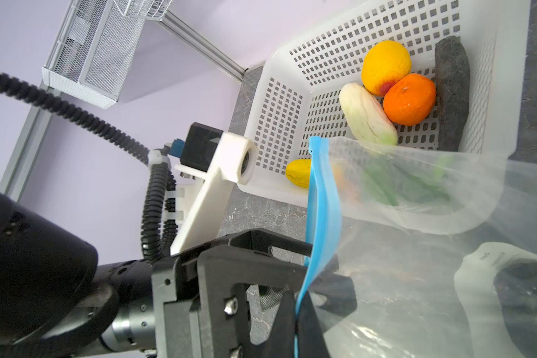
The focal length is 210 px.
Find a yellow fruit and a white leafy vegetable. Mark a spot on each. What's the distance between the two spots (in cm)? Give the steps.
Yellow fruit: at (386, 65), depth ≈ 27.6 cm
White leafy vegetable: at (372, 127), depth ≈ 28.7 cm
Offset across the image ≈ 7.6 cm
Depth offset = 28.7 - 27.6 = 1.1 cm
Distance = √(offset across the image² + depth offset²) = √(7.6² + 1.1²) = 7.7 cm
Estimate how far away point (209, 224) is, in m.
0.155
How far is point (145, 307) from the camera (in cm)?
12.9
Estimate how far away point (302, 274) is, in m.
0.112
